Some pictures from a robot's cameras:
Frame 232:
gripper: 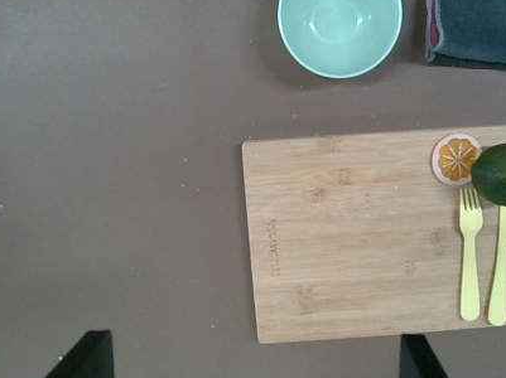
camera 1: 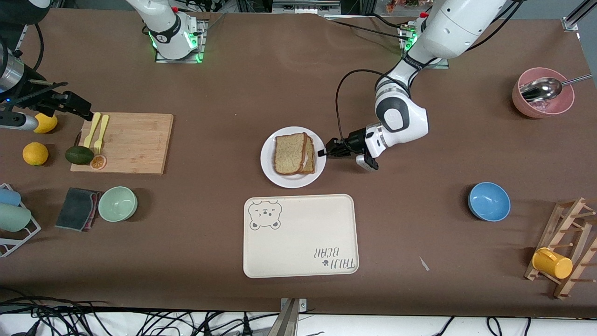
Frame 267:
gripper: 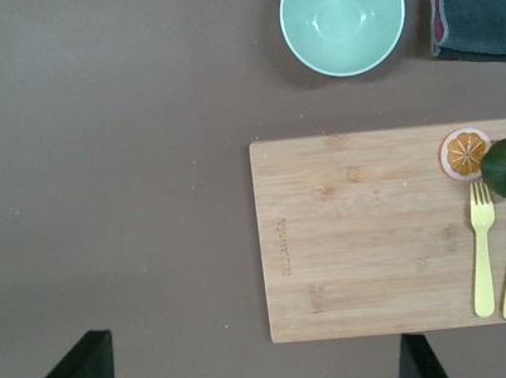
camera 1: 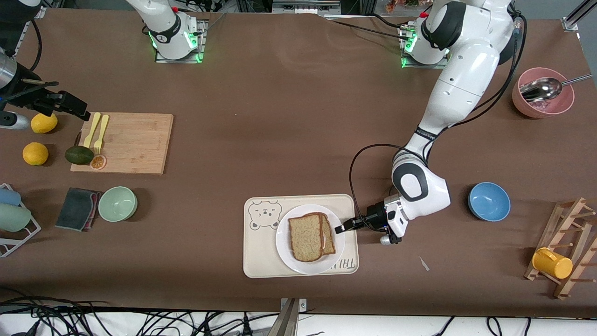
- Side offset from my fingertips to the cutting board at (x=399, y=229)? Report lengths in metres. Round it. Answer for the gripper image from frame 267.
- right: 0.13 m
